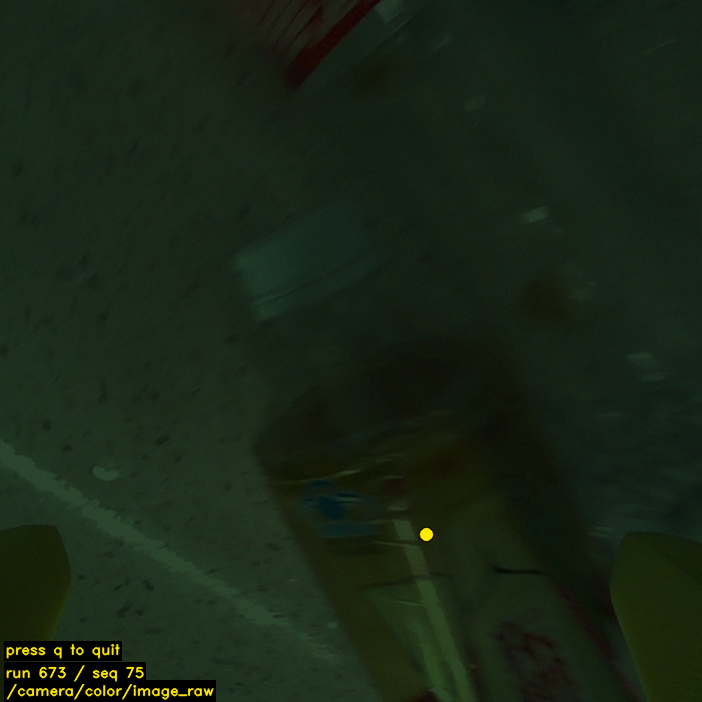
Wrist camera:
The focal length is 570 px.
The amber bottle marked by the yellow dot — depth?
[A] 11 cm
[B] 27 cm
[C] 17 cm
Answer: A
